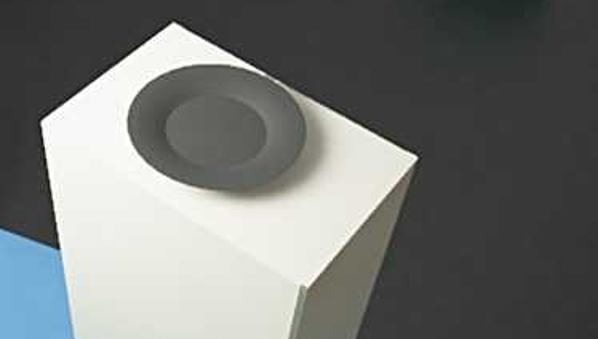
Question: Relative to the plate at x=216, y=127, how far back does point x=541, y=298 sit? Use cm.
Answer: Close to 147 centimetres.

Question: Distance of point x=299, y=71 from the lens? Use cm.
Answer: Maybe 291 centimetres.

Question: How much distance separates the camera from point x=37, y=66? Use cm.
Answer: Somewhere near 277 centimetres.

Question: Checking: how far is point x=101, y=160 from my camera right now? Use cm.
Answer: Somewhere near 88 centimetres.

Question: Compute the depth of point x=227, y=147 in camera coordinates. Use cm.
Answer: It's 90 centimetres away.

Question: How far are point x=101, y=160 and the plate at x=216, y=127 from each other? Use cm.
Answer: Estimated: 13 centimetres.

